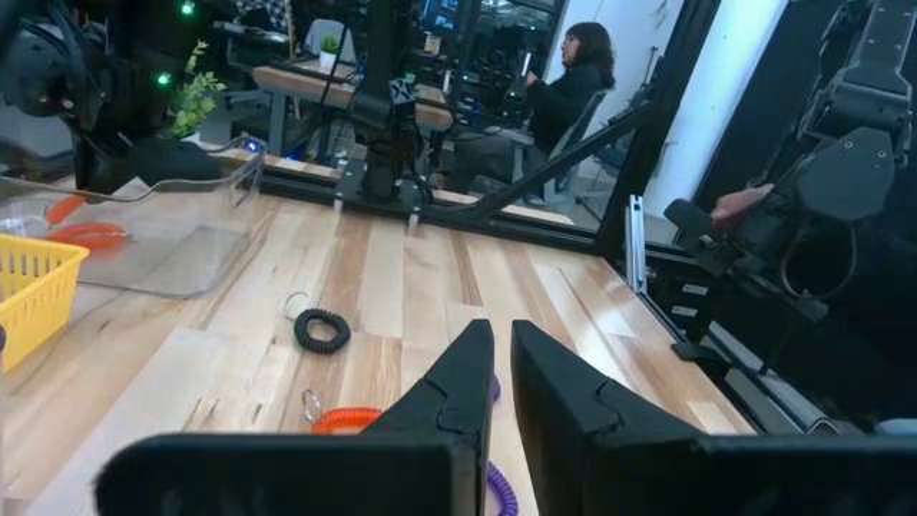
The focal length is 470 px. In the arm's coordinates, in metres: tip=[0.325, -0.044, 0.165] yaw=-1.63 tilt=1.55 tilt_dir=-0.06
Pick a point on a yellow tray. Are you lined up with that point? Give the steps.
Yellow tray: pixel (39, 264)
Where the gripper would land if lowered vertically: below the picture
Offset right in the picture ~ -0.280 m
Offset up in the picture ~ 0.194 m
Picture right, in the arm's axes = (cos(yaw), sin(yaw)) = (cos(-1.63), sin(-1.63)) = (-0.059, -0.998)
Picture up, in the arm's axes = (-sin(yaw), cos(yaw)) = (0.998, -0.059)
Move = offset right * picture right + offset up * picture up = -0.280 * (-0.059, -0.998) + 0.194 * (0.998, -0.059) = (0.210, 0.268) m
New position = tip + move = (0.325, -0.044) + (0.210, 0.268) = (0.535, 0.224) m
Distance to move = sqrt(0.210**2 + 0.268**2) = 0.340 m
Lined up (within 0.02 m)? 0.340 >= 0.02, so no
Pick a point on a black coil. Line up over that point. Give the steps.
Black coil: pixel (320, 346)
Where the gripper would land if lowered vertically: below the picture
Offset right in the picture ~ -0.093 m
Offset up in the picture ~ 0.220 m
Picture right, in the arm's axes = (cos(yaw), sin(yaw)) = (cos(-1.63), sin(-1.63)) = (-0.059, -0.998)
Picture up, in the arm's axes = (-sin(yaw), cos(yaw)) = (0.998, -0.059)
Move = offset right * picture right + offset up * picture up = -0.093 * (-0.059, -0.998) + 0.220 * (0.998, -0.059) = (0.225, 0.080) m
New position = tip + move = (0.325, -0.044) + (0.225, 0.080) = (0.550, 0.036) m
Distance to move = sqrt(0.225**2 + 0.080**2) = 0.239 m
Lined up already (within 0.02 m)? 0.239 >= 0.02, so no
